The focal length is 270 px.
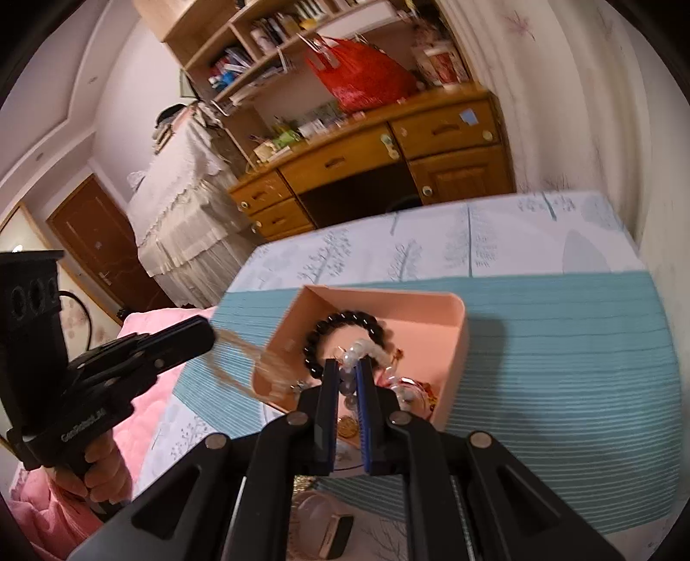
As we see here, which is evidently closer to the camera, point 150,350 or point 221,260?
point 150,350

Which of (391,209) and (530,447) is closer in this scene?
(530,447)

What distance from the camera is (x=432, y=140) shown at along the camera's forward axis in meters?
0.703

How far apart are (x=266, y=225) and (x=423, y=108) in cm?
90.7

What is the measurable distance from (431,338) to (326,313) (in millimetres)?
124

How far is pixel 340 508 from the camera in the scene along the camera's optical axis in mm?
158

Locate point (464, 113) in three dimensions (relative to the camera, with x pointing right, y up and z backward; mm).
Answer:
(354, 551, -590)

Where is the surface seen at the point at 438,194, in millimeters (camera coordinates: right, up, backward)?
(330, 365, -849)

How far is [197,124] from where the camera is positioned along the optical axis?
993 millimetres

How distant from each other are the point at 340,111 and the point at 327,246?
1.156 m

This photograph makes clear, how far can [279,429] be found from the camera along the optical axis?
0.072m

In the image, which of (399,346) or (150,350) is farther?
(399,346)

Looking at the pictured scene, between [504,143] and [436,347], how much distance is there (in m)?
0.783

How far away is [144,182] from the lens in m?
1.412

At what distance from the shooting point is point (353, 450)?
0.190 m

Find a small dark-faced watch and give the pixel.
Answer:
(337, 533)

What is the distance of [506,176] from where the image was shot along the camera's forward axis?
2.287ft

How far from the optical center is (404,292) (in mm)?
217
